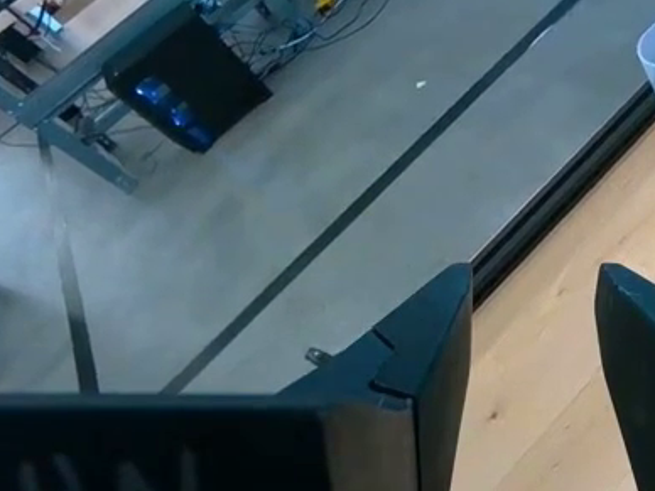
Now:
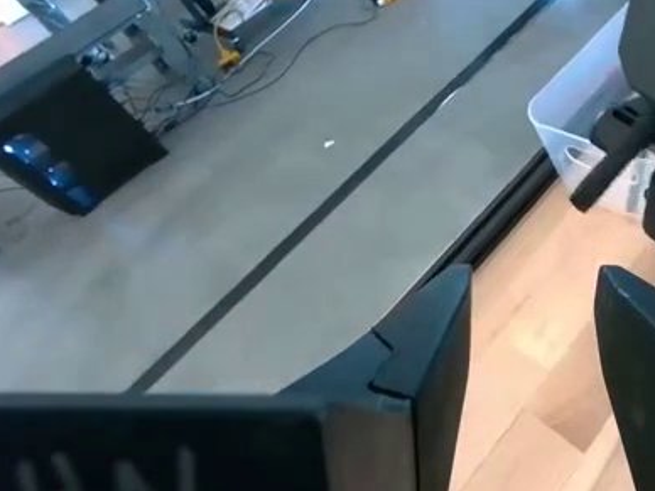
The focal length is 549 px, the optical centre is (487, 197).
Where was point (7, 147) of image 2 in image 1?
[138, 89]
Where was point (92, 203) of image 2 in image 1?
[209, 141]
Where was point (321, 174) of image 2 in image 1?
[414, 114]
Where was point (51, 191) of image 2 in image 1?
[175, 130]
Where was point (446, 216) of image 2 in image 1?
[536, 157]
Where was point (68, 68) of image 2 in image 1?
[184, 15]
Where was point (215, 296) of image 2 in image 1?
[318, 228]
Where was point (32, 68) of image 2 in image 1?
[155, 15]
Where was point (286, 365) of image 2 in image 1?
[382, 294]
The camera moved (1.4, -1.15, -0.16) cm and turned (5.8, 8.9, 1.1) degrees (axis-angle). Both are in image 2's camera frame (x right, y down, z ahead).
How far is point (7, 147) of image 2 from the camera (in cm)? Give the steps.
Same point in image 1: (138, 89)
Lens distortion: too large to triangulate
Depth ~ 215.0 cm
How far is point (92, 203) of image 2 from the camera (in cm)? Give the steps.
Same point in image 1: (209, 141)
Lens distortion: small
With the camera's turn undone = (209, 141) rotated by (-5.8, -8.9, -1.1) degrees = (93, 201)
Disparity in y = 201 - 203 = -2 px, too small to triangulate
Depth ~ 243.6 cm
